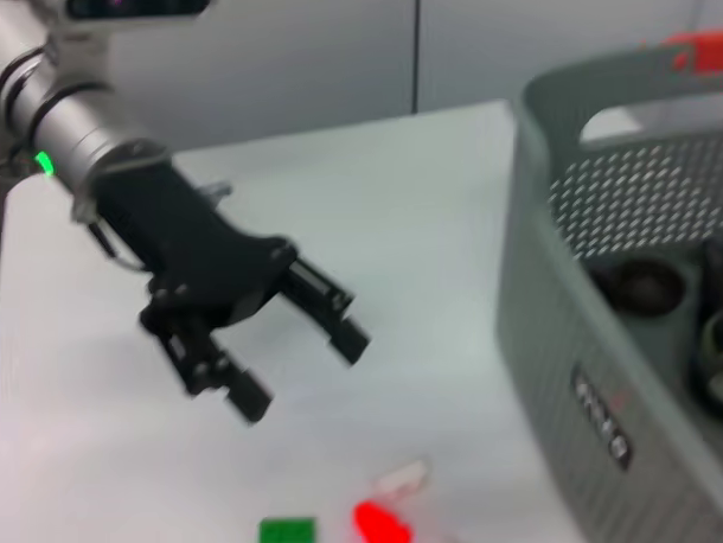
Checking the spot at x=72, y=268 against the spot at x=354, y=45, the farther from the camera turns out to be the spot at x=354, y=45.
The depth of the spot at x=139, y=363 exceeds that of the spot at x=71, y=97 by 11.5 centimeters.
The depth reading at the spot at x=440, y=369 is 49.9 centimeters.
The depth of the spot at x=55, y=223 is 62.3 centimeters.
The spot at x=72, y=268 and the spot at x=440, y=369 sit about 30.6 centimeters from each other.
